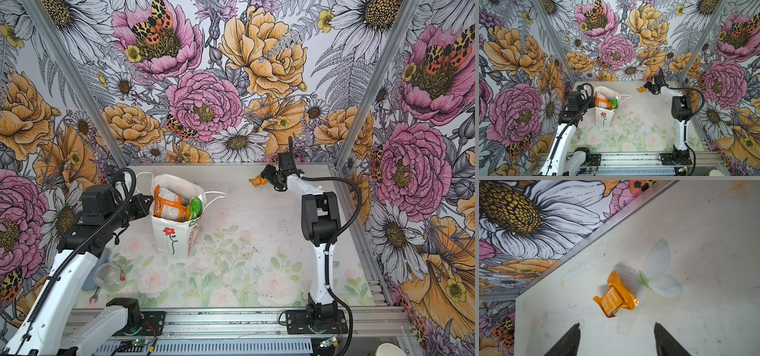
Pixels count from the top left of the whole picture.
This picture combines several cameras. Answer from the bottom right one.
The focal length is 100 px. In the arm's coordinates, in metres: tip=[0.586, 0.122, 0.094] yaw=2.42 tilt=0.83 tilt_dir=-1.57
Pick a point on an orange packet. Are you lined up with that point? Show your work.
Orange packet: at (616, 298)
Spot straight below the gripper: (643, 312)
Gap right in the picture ≈ -0.041 m
Gap up in the picture ≈ 0.020 m
Picture right, in the arm's axes = (cos(yaw), sin(yaw)) = (cos(2.42), sin(2.42)) = (-0.751, 0.661)
Picture up, in the arm's axes = (-sin(yaw), cos(yaw)) = (-0.661, -0.751)
Move = gap right × picture right + gap up × picture up = -0.041 × (-0.751, 0.661) + 0.020 × (-0.661, -0.751) = (0.018, -0.042) m
New position = tip + move = (0.586, 0.122) + (0.018, -0.042) = (0.604, 0.080) m
Distance to move = √(0.018² + (-0.042)²) = 0.046 m
Lined up (within 0.02 m)? 0.046 ≥ 0.02, so no
